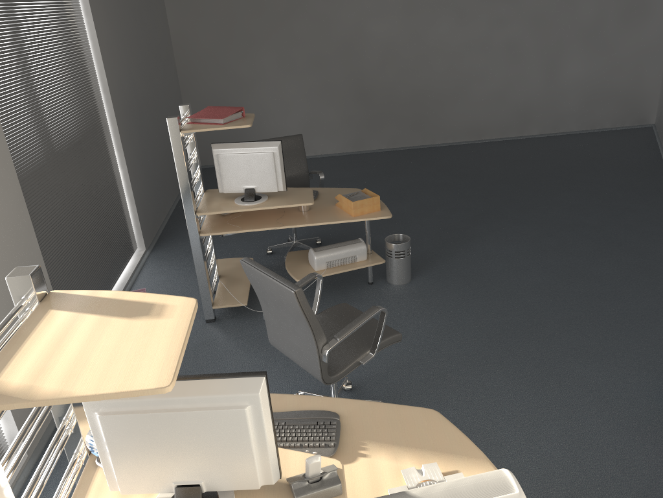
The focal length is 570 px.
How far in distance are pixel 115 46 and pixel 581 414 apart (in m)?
4.93

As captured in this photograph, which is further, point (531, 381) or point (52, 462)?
point (531, 381)

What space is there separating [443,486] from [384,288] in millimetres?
3018

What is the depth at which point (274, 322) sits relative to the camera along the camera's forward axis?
9.86ft

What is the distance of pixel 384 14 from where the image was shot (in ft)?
25.8

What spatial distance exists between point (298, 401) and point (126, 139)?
3.94m

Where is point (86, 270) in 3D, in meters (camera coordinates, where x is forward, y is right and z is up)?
(4.36, -1.86, -0.16)

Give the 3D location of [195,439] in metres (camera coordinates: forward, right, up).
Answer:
(1.59, -0.37, -0.53)

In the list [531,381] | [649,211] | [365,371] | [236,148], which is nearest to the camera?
[531,381]

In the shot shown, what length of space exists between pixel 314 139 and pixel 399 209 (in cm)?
266

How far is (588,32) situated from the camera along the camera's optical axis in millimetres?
8135

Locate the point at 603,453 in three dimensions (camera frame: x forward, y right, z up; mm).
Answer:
(2912, 1381, -1036)

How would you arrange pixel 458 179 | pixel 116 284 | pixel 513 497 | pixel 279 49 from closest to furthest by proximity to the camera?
pixel 513 497 < pixel 116 284 < pixel 458 179 < pixel 279 49

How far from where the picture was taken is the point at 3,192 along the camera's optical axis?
3.16m

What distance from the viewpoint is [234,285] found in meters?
4.64

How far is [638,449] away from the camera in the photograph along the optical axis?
9.59 feet

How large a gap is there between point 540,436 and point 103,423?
7.68ft

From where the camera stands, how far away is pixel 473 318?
4173 mm

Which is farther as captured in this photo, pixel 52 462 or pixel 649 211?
pixel 649 211

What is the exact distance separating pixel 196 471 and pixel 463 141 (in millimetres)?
7735

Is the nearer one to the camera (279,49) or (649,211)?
(649,211)

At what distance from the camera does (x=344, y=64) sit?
26.5 ft

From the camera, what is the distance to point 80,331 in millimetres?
1511
